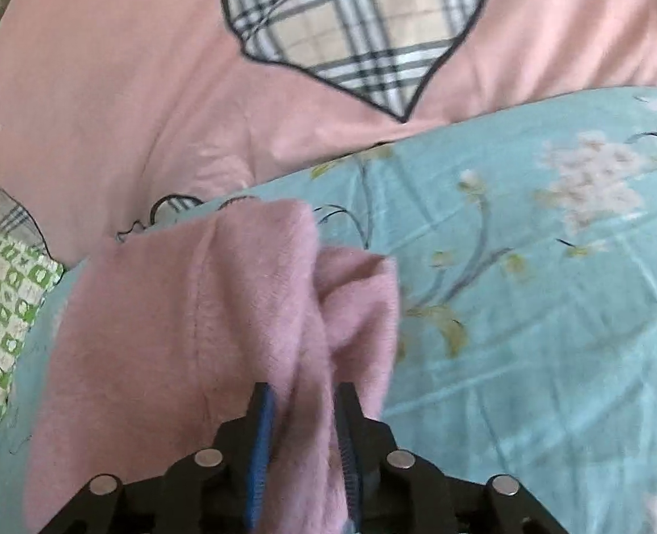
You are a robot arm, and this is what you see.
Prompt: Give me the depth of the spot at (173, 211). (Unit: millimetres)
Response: 388

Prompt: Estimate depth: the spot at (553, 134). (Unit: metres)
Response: 0.189

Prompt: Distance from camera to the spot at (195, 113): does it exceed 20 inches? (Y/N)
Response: N

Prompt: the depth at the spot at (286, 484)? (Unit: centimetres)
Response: 10.5

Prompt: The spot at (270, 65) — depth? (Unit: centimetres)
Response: 24.9

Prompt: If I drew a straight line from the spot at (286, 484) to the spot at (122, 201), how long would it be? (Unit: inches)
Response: 16.2

